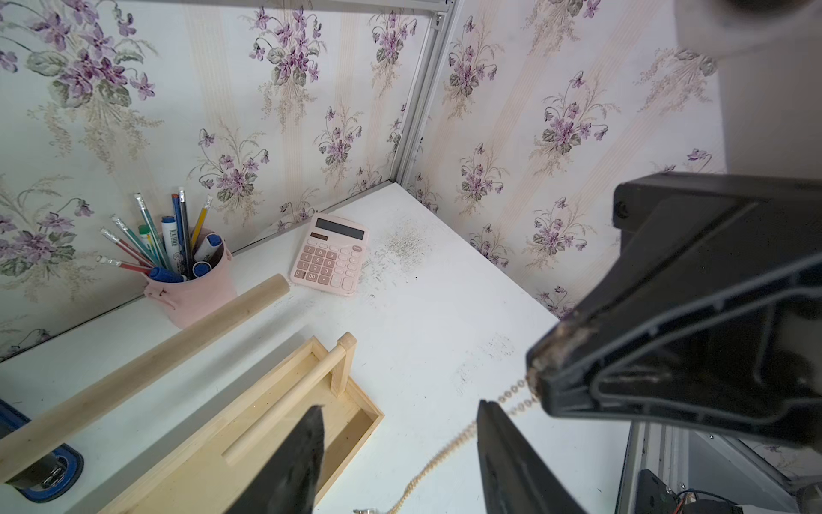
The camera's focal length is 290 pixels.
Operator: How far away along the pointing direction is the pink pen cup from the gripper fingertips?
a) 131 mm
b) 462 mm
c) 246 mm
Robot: c)
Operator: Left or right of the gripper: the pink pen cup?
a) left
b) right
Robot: a)
